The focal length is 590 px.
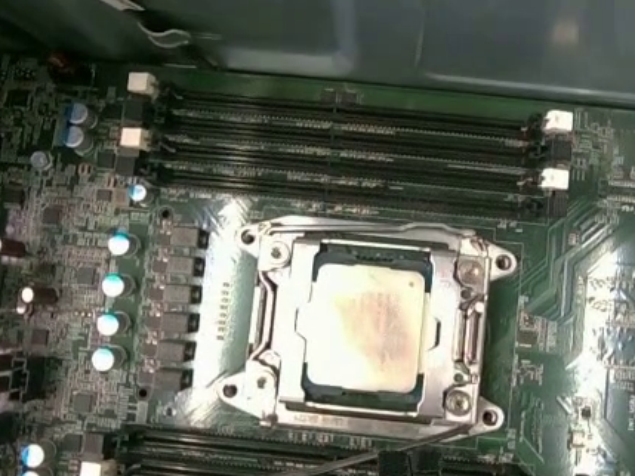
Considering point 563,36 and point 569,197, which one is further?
point 569,197

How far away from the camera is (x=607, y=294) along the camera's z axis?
204 mm

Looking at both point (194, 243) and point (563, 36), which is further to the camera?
point (194, 243)

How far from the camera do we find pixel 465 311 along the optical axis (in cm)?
20.3

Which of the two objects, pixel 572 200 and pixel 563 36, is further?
pixel 572 200

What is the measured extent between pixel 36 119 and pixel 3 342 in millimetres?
85

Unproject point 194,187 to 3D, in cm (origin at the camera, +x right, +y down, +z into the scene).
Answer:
(-4.5, -1.9, 22.3)

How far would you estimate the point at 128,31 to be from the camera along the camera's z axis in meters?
0.21

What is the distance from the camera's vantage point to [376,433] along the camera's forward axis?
0.21m

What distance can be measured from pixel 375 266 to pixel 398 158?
1.66 inches

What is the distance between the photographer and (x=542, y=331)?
20.5 cm

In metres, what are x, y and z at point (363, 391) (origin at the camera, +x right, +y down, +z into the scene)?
(0.016, 0.053, 0.202)

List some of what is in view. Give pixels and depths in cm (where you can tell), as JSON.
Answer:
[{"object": "silvery cpu cover", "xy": [461, 321], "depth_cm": 20.2}, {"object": "thin wire locking lever", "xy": [293, 472]}]

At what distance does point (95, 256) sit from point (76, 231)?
0.040 ft

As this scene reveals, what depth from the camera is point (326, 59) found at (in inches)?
8.51

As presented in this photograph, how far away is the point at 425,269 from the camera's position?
0.684 ft

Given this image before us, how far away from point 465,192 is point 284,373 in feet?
0.30

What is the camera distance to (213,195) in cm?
22.3
